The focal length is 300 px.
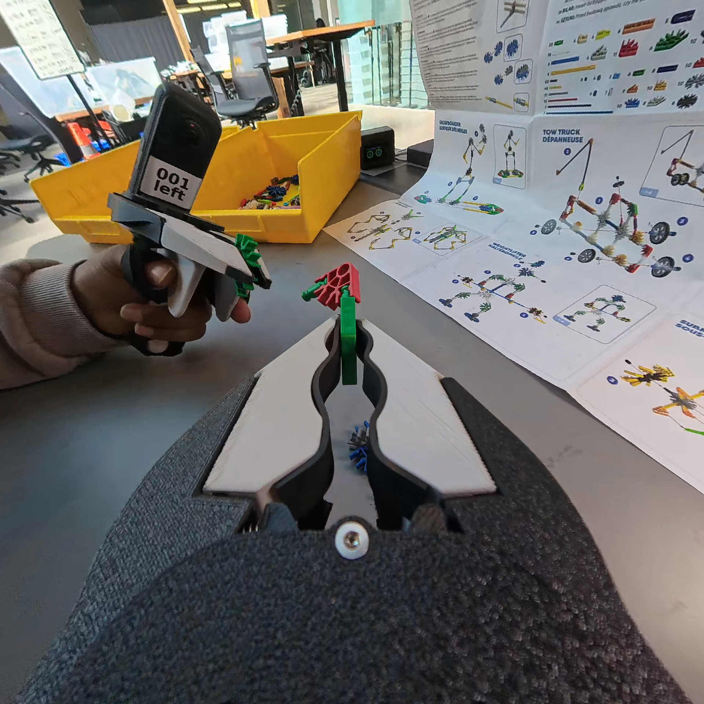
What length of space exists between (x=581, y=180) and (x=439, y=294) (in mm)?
183

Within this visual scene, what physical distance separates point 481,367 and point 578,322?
100 millimetres

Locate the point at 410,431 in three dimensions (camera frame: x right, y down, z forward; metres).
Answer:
(0.015, 0.021, 0.078)

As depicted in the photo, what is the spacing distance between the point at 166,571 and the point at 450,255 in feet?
1.212

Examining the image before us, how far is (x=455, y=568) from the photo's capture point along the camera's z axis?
0.048 meters

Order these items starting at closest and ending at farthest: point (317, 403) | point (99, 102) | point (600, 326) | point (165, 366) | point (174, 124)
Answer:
point (317, 403) < point (174, 124) < point (600, 326) < point (165, 366) < point (99, 102)

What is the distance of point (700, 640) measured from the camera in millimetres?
125

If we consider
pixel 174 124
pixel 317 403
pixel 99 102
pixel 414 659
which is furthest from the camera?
pixel 99 102

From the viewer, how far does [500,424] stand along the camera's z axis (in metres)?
0.080

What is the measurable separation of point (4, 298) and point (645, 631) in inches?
17.86

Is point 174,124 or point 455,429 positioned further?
point 174,124

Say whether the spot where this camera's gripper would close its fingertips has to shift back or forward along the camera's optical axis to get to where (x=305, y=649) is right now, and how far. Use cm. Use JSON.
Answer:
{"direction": "back", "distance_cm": 11.2}

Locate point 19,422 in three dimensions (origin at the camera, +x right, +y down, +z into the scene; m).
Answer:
(-0.290, 0.062, 0.258)

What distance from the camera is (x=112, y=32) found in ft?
15.471

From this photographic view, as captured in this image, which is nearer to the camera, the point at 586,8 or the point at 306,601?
the point at 306,601

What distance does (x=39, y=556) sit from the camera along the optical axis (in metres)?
0.181

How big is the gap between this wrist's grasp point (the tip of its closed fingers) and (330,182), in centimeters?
36.7

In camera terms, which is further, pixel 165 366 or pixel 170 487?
pixel 165 366

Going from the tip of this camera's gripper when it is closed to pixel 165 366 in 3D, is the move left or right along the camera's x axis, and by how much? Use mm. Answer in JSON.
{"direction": "left", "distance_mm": 180}

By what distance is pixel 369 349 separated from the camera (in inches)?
4.44

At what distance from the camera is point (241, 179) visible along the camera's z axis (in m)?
0.535

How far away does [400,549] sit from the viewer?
5.1cm

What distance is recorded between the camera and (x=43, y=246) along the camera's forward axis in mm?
541

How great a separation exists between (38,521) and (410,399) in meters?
0.268

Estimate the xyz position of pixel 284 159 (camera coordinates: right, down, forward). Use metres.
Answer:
(-0.136, -0.389, 0.596)

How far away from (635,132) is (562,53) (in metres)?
0.093

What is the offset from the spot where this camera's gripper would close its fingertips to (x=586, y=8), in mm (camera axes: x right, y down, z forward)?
(184, -256, 80)
